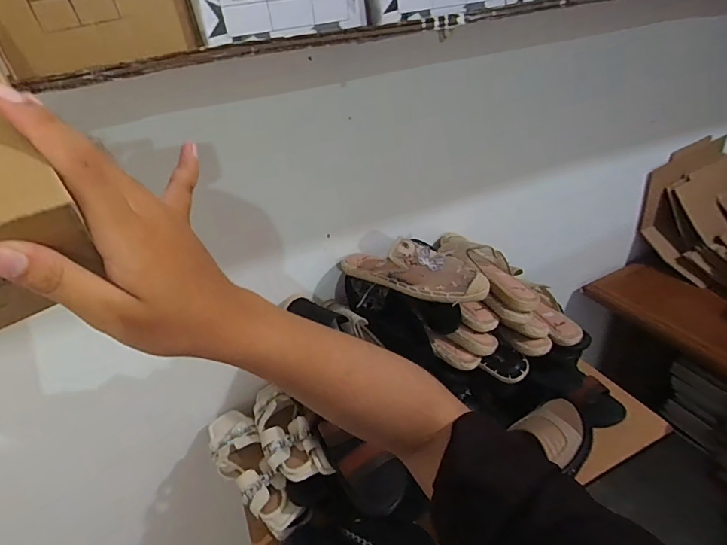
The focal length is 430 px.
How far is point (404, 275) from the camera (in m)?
0.723
